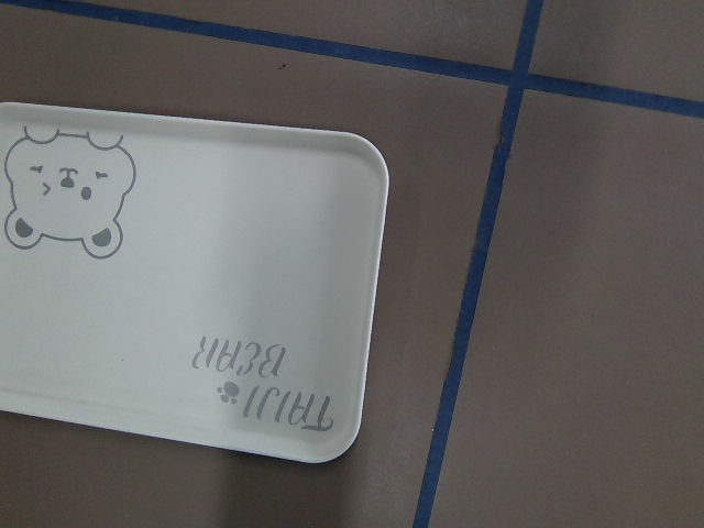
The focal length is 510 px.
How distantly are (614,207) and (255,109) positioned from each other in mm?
248

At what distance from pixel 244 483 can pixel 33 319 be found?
0.195m

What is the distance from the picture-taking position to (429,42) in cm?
34.1

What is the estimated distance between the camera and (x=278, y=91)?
0.352 meters

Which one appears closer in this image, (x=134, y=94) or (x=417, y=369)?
(x=417, y=369)

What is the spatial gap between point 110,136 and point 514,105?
11.10 inches

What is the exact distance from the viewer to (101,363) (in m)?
0.365

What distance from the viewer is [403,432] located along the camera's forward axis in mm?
343

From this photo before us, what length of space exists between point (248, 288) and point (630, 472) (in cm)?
28.0

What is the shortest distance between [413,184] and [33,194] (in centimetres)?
27.6

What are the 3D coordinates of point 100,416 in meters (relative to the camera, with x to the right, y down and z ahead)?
(-0.180, 0.110, 0.362)

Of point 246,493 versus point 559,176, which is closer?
point 559,176

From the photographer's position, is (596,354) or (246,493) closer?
(596,354)

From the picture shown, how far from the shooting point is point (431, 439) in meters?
0.341

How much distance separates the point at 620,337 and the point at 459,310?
0.104m

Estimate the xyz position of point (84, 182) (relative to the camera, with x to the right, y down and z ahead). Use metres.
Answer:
(-0.195, -0.058, 0.367)

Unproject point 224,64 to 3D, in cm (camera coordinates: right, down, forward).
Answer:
(-9.0, -13.9, 35.7)

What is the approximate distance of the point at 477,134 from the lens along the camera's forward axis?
0.338 meters

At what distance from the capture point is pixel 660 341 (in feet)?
1.069

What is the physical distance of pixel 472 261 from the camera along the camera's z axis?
1.109 feet

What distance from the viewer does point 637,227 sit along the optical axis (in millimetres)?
327
